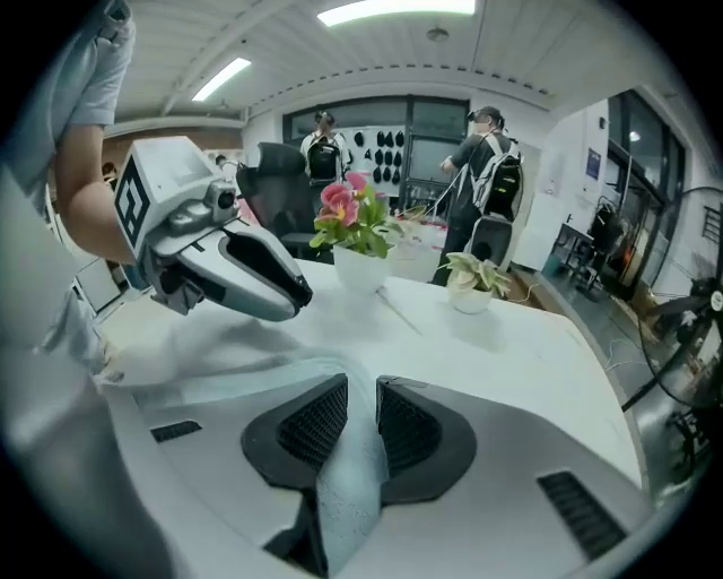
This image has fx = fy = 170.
In this picture, how far from the camera is the surface at (328, 441) in cm? Round it. Say it as you would aloud.
nine centimetres
Is the camera closer to the surface at (310, 219) than to the surface at (437, 171)?
yep
closest to cam between the surface at (351, 152) and the surface at (430, 157)?
the surface at (430, 157)
Now find how far the surface at (310, 219) is from the surface at (351, 152). Report lengths in cm. Round it. Say it as you would aloud.
two hundred sixty-five centimetres
Tell me the distance from the viewpoint to the surface at (432, 201). Report lengths in cm. Round it. Say it as you would aloud.
two hundred fifty-two centimetres
Tell me how far into the scene the surface at (428, 195) sits, measured from the camera. Report lengths in cm. Round it. Say it as you would aloud.
two hundred fifty centimetres
